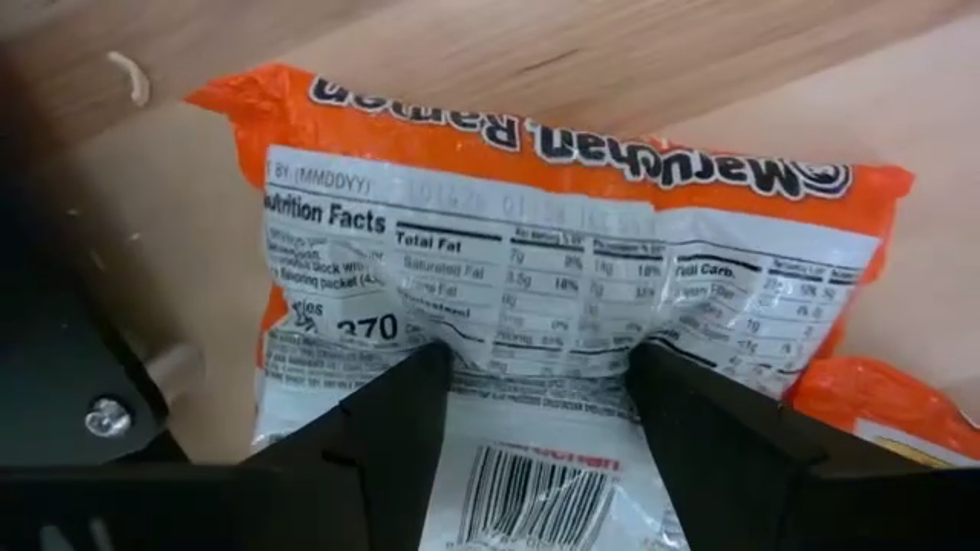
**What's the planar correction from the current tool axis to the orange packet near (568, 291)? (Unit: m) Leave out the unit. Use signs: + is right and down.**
[0.004, -0.022]

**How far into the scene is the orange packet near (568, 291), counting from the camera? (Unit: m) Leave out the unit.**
0.092

